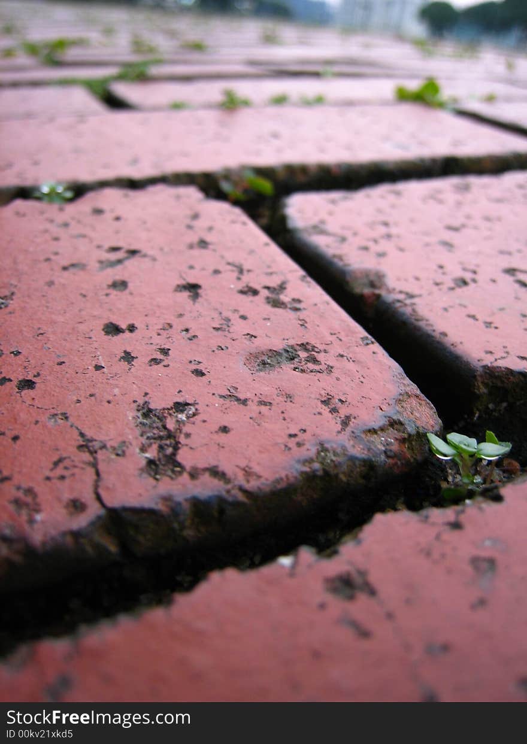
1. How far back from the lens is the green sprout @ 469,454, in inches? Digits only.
6
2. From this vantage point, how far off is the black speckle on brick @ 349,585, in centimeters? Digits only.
12
